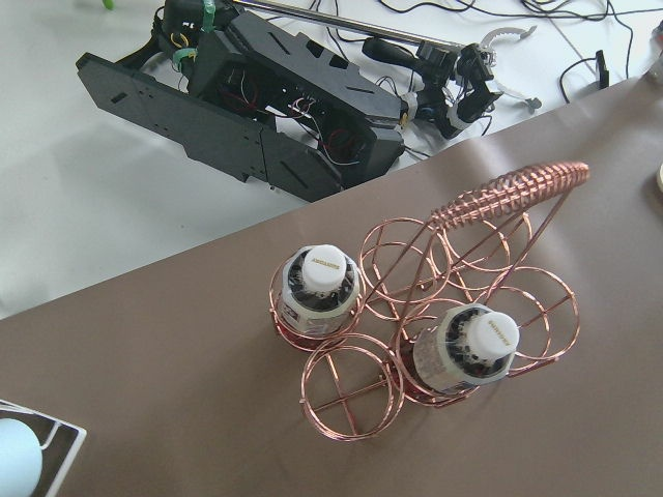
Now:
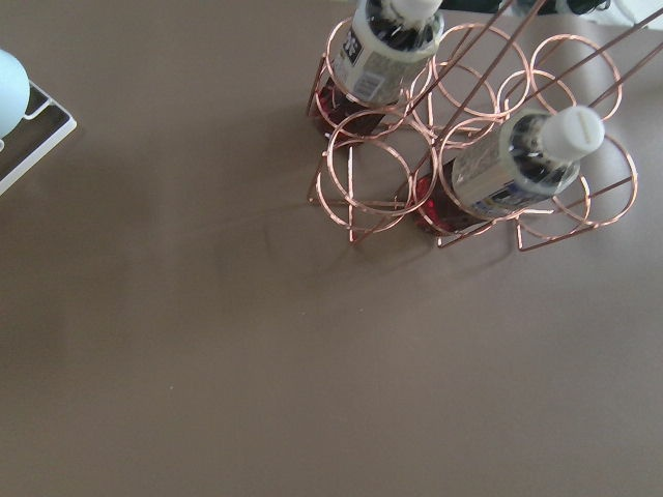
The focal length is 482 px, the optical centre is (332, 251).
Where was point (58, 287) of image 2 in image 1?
out of view
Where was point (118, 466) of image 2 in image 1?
out of view
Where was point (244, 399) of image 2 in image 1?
out of view
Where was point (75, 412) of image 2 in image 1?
out of view
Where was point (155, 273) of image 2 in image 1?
out of view
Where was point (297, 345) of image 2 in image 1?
out of view
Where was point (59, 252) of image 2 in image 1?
out of view
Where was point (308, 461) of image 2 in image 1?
out of view
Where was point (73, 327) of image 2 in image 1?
out of view
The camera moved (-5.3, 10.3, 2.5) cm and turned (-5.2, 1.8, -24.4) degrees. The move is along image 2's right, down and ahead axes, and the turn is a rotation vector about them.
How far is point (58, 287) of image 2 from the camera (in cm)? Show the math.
Same point in image 1: out of view, so can't triangulate
Estimated depth ≈ 39.3 cm
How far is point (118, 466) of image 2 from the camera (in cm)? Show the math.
Same point in image 1: out of view, so can't triangulate
Estimated depth ≈ 36.7 cm
